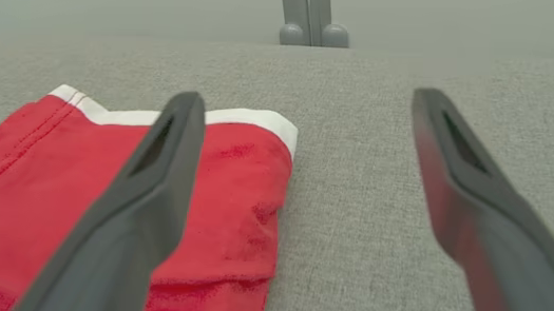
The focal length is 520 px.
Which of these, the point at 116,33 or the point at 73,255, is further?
the point at 116,33

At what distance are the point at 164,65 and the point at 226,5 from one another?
386 mm

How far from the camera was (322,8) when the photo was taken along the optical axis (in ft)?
2.459

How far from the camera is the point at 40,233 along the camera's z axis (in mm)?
226

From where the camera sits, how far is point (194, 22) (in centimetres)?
81.5

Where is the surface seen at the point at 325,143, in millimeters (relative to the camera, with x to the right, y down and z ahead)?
(30, -7, 321)

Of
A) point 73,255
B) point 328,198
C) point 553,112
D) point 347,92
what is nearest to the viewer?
point 73,255

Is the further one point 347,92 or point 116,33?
point 116,33

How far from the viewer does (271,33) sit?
2.604ft

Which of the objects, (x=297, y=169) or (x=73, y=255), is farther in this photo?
(x=297, y=169)

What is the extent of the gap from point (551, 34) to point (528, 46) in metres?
0.033

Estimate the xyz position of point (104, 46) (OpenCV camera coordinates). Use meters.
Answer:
(-0.160, -0.101, 0.479)

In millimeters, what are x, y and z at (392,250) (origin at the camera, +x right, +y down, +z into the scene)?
(54, 44, 255)

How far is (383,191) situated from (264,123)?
7.3 cm

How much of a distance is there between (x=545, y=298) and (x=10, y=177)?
240 mm

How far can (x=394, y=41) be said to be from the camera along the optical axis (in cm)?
74.3

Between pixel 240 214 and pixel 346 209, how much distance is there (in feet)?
0.221

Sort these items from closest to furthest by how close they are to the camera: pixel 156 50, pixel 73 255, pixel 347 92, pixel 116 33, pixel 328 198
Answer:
pixel 73 255 → pixel 328 198 → pixel 347 92 → pixel 156 50 → pixel 116 33

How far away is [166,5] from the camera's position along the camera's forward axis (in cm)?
80.7

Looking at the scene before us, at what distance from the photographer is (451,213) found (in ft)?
0.287

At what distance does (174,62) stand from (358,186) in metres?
0.217

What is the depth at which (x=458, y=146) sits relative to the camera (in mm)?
93

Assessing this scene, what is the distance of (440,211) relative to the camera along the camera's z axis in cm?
9.1
